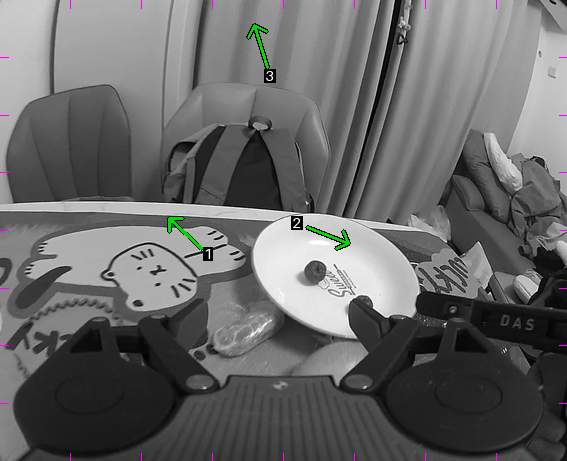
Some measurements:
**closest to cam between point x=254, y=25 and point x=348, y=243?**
Point x=348, y=243

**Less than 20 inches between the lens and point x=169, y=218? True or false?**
True

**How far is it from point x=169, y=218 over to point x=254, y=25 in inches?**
47.4 inches

